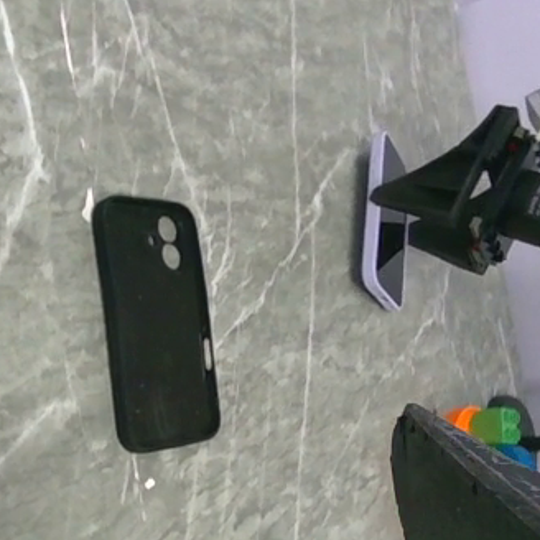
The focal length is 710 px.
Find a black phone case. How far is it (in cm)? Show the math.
Pixel: (155, 297)
Opposite edges: (142, 199), (171, 446)
Size in pixels = sqrt((171 - 142)^2 + (446 - 199)^2) = 249 px
Physical size: about 15.3 cm
Depth = focal length * physical size / size in pixels = 710 * 15.3 / 249 = 43.6 cm
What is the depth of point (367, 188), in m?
0.63
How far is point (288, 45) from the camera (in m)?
0.59
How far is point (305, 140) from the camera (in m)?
0.58
